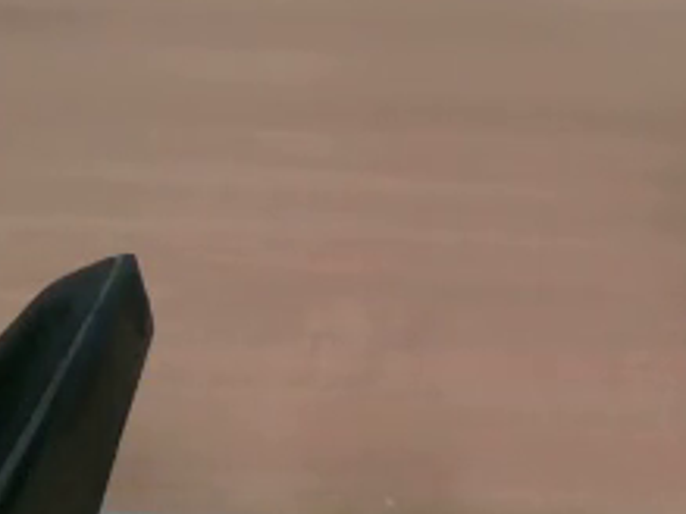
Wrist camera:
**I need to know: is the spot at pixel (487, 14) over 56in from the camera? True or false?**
false

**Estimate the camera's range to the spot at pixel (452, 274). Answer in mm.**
473

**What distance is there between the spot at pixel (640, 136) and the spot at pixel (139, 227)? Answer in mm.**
269

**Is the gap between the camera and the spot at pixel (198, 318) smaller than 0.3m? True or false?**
false

